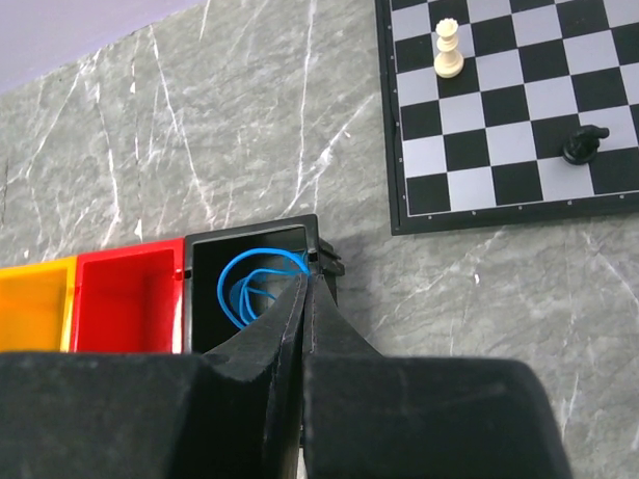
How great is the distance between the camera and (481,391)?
0.104 ft

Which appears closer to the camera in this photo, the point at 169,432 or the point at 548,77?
the point at 169,432

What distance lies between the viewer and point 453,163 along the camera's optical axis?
34.9cm

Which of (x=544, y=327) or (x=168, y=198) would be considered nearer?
(x=544, y=327)

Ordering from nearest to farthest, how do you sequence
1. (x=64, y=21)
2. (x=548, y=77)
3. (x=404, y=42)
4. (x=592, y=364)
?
(x=592, y=364), (x=548, y=77), (x=404, y=42), (x=64, y=21)

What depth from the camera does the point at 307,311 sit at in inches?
4.19

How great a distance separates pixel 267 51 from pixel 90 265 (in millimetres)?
300

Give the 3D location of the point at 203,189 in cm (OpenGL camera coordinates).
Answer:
(-12.9, 5.6, -45.4)

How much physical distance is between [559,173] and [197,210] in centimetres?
35.1

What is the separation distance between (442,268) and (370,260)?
64 mm

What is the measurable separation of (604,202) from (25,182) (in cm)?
66.7

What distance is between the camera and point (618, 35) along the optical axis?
32.9 centimetres

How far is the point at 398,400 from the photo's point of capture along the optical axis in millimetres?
31

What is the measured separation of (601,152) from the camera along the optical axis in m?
0.314

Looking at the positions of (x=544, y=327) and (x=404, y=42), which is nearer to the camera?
(x=544, y=327)

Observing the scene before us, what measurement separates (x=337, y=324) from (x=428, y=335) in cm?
27.1

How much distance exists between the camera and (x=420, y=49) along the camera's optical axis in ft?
1.255

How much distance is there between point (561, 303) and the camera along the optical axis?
31.8cm

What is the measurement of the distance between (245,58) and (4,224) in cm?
39.4

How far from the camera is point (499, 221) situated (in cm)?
33.0

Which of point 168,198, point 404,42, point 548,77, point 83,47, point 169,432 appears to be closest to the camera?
point 169,432

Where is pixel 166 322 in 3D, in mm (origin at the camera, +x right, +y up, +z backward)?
(-160, -87, -430)

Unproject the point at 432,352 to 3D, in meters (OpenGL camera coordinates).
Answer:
(0.095, -0.095, -0.341)
